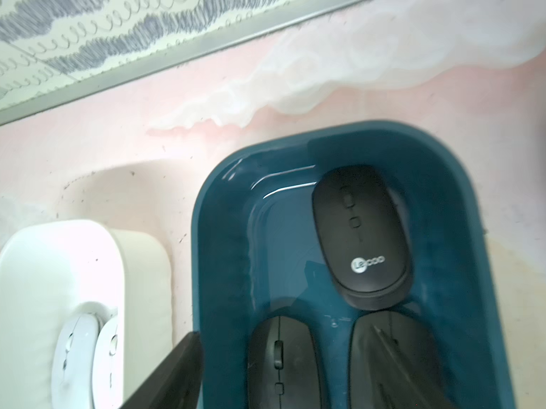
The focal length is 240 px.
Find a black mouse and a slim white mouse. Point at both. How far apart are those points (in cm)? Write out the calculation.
Black mouse: at (359, 227), depth ≈ 16.2 cm
Slim white mouse: at (73, 354), depth ≈ 23.6 cm
Offset in the image plane ≈ 28.7 cm
Depth offset = 23.6 - 16.2 = 7.4 cm
Straight-line distance = sqrt(offset in the image plane^2 + depth offset^2) = sqrt(28.7^2 + 7.4^2) = 29.6 cm
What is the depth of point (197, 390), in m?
0.089
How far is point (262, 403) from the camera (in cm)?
17.0
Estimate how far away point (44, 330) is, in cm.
25.0
